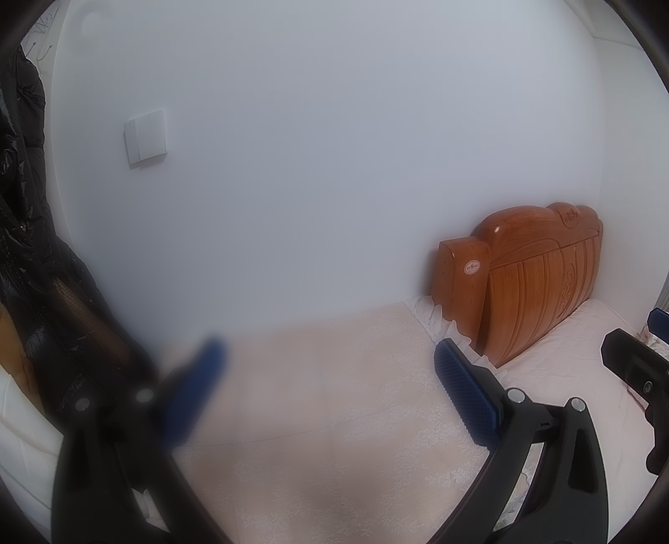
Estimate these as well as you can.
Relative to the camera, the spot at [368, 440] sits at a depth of 37.1 cm.
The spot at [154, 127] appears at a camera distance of 33.2 cm.
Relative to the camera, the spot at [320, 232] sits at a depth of 54.1 cm.
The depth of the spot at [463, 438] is 34.1 cm.
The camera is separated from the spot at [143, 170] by 37.1 cm.
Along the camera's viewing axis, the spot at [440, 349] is 10.3 cm out.
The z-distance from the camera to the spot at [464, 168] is 55.5 cm.
